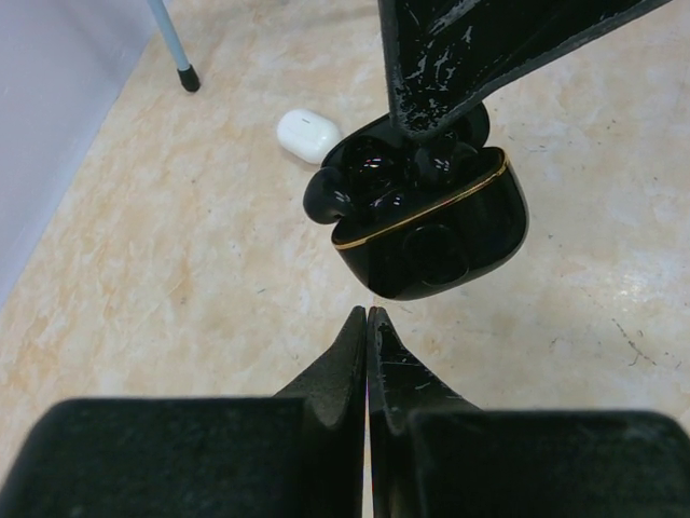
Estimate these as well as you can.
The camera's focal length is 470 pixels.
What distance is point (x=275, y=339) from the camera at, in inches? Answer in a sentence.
In this image, the depth of point (x=275, y=339) is roughly 14.4 inches.

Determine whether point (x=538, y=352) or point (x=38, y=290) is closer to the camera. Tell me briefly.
Depth-wise, of point (x=538, y=352) and point (x=38, y=290), the nearer is point (x=538, y=352).

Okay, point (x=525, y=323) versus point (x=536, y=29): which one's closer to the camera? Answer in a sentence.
When point (x=525, y=323) and point (x=536, y=29) are compared by distance to the camera, the closer is point (x=536, y=29).

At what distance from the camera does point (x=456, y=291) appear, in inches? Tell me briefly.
Point (x=456, y=291) sits 12.3 inches from the camera.

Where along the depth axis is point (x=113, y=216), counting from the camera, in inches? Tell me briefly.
The camera sees point (x=113, y=216) at a depth of 20.3 inches.

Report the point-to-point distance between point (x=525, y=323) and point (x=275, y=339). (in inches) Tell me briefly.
The distance separating point (x=525, y=323) and point (x=275, y=339) is roughly 7.3 inches.

